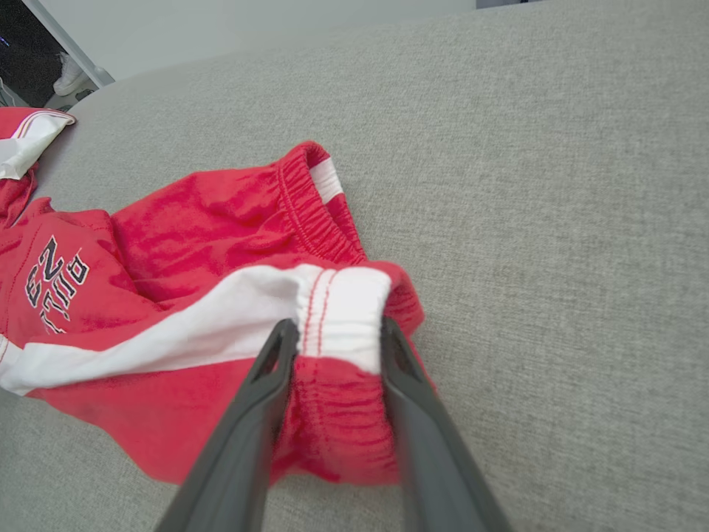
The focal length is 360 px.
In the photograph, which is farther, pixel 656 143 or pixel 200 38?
pixel 200 38

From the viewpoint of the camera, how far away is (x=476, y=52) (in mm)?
251

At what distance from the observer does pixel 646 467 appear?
0.356 feet

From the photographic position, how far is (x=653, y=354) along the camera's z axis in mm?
123

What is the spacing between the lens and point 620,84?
0.643ft

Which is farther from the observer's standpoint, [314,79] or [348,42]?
[348,42]

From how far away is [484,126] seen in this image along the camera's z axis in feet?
0.667

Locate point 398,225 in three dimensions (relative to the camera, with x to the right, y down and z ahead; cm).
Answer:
(2.1, -1.9, 18.1)

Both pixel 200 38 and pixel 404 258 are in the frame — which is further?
pixel 200 38

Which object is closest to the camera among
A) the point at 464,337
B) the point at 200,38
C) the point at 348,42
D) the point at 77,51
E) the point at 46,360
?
the point at 464,337

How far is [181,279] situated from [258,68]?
24.2 cm

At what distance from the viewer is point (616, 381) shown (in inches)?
4.81

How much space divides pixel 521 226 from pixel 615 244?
35mm

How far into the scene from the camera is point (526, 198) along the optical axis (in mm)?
170

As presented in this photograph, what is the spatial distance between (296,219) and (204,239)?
70 mm

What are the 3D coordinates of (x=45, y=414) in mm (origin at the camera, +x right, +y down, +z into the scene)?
(-184, 88, 194)

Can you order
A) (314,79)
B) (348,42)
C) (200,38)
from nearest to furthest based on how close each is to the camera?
(314,79), (348,42), (200,38)

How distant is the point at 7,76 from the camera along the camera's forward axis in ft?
5.106

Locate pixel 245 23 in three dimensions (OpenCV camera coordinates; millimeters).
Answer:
(-210, -463, 713)

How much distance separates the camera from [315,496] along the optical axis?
5.17 inches

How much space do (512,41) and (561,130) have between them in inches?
3.93

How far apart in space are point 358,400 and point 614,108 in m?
0.195

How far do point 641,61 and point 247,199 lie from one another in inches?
8.60
